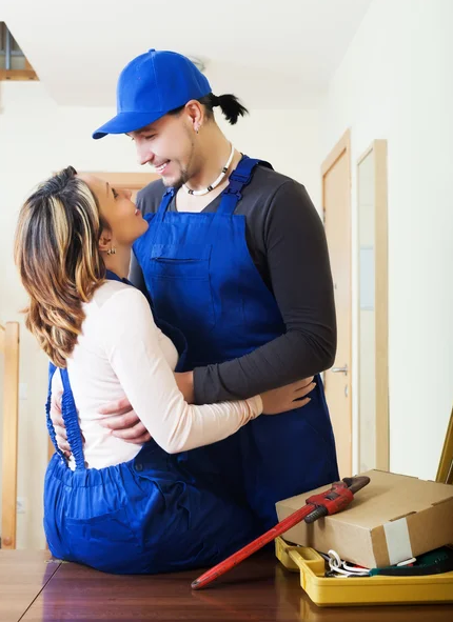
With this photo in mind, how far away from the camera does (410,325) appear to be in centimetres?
267

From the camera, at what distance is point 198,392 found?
146 centimetres

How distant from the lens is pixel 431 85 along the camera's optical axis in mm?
2400

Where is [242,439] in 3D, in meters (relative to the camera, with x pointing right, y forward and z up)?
(0.03, 1.63, -0.26)

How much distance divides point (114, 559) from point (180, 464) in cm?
20

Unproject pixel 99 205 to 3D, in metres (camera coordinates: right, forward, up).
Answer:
(-0.23, 1.47, 0.19)

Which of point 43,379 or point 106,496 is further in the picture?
point 43,379

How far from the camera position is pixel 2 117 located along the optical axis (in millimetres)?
5034

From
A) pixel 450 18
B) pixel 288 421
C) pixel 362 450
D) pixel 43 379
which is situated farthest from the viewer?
pixel 43 379

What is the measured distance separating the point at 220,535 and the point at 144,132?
0.80 meters

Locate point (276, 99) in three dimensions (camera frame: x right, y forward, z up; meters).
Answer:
(0.30, 4.85, 1.27)

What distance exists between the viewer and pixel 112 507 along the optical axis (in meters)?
1.36

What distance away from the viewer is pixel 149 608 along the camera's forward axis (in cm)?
122

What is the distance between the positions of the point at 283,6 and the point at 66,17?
976mm

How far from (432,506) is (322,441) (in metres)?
0.41

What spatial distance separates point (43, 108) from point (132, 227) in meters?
3.79

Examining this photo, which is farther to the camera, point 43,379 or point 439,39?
point 43,379

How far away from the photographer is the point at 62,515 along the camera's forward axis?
1401mm

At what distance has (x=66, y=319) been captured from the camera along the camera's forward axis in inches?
54.7

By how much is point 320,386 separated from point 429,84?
3.81 feet

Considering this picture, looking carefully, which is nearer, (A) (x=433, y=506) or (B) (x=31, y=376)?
(A) (x=433, y=506)

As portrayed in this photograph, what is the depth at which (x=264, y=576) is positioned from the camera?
1.38m

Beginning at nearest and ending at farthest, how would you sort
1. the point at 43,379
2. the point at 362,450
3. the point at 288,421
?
the point at 288,421
the point at 362,450
the point at 43,379
